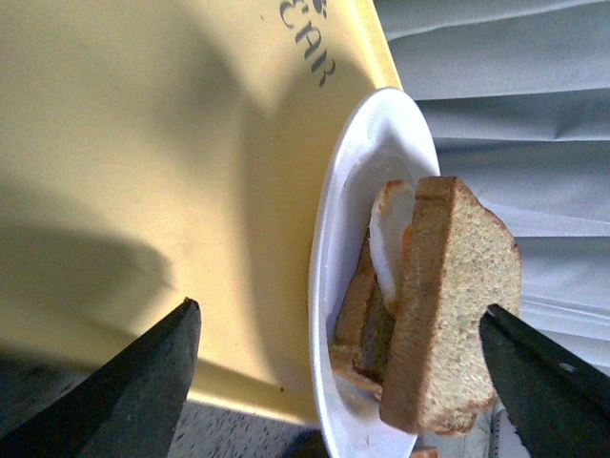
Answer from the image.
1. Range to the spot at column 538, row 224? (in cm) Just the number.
39.7
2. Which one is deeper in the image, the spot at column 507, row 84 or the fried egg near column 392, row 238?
spot at column 507, row 84
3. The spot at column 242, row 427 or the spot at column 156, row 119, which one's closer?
spot at column 156, row 119
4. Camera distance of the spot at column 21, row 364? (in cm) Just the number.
8.0
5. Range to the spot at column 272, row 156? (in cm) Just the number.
15.6
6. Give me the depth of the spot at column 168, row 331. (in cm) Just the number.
8.5
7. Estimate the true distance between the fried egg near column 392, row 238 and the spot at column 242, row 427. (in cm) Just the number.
10.9
